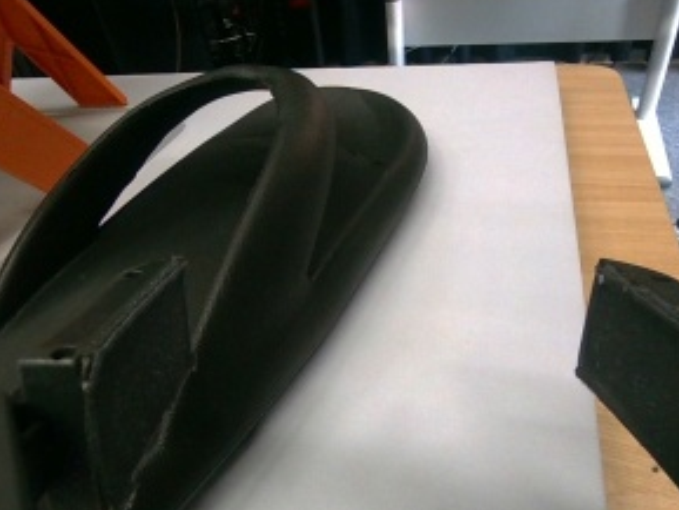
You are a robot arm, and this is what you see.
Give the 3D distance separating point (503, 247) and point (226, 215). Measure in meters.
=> 0.112 m
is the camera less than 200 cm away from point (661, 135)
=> Yep
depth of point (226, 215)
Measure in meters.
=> 0.208 m
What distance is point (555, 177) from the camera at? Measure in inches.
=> 9.5 in
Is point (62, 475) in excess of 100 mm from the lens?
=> Nope
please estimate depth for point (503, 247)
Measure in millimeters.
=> 205 mm
